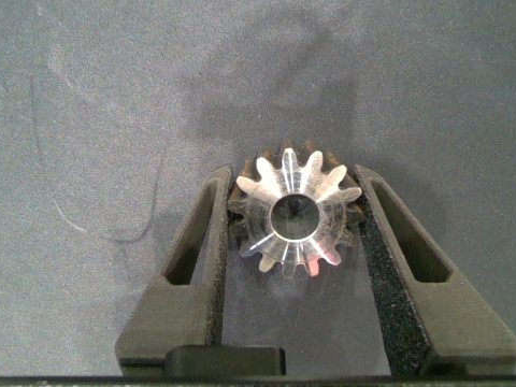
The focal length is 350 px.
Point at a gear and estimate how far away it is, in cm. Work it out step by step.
Position in the image: (295, 200)
Edge pixels: (297, 159), (302, 264)
Size in the image = √((302 − 297)² + (264 − 159)²) = 105 px
Actual size ≈ 3.2 cm
Depth = focal length × actual size / size in the image = 350 × 3.2 / 105 = 10.7 cm
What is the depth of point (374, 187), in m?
0.107
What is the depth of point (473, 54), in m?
0.114
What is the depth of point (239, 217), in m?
0.109
